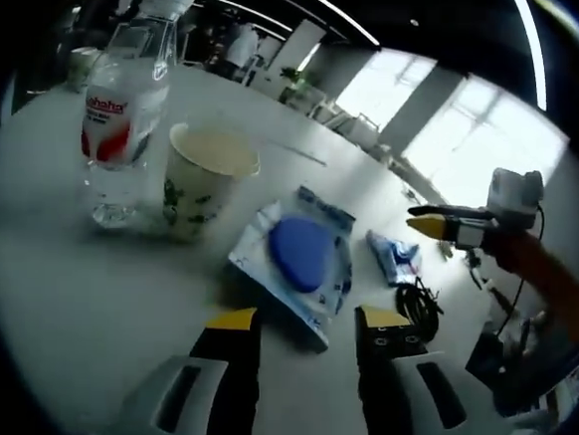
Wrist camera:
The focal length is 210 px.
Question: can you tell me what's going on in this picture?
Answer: a gripper is reaching over a white table with a water bottle, a paper cup, some blue and white packets and a coiled black cable, while another robot gripper sits off to the right.

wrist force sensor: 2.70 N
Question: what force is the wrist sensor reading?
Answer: the wrist force sensor reads 2.70 N.

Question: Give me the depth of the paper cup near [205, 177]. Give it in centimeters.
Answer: 12.0 centimetres

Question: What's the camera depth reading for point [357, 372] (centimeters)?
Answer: 15.1 centimetres

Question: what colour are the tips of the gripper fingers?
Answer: yellow

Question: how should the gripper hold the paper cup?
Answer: gently, keeping it upright

